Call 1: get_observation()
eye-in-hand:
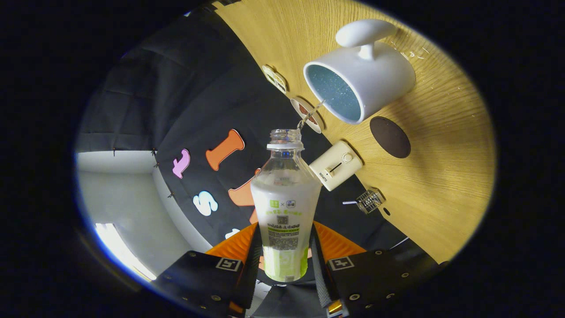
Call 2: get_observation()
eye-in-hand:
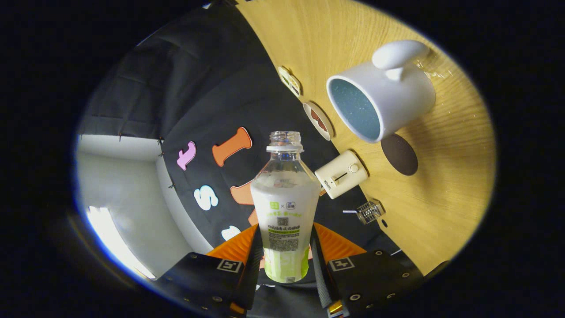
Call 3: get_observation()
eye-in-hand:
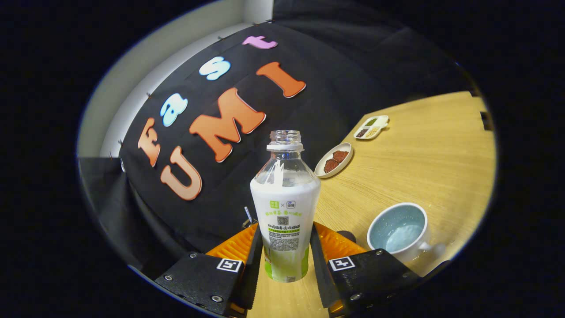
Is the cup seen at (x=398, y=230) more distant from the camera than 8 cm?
Yes

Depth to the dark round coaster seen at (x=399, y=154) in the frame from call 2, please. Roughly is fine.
That's 18 cm.

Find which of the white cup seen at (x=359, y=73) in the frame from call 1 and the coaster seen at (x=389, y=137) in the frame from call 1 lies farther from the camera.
Probably the coaster.

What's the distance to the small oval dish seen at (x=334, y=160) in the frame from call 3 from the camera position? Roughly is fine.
The camera is 51 cm from the small oval dish seen at (x=334, y=160) in the frame from call 3.

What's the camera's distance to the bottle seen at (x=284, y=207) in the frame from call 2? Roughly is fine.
The bottle seen at (x=284, y=207) in the frame from call 2 sits about 10 cm away.

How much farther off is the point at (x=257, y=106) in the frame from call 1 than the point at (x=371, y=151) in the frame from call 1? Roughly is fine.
The gap is 45 cm.

